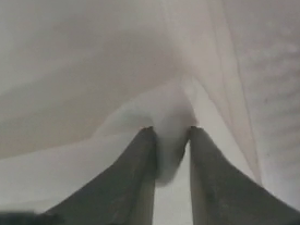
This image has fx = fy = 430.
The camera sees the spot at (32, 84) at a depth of 203 millimeters.
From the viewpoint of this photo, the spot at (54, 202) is 233 millimeters away.
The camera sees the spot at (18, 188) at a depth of 227 millimeters.
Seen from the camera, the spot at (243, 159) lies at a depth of 228 millimeters.
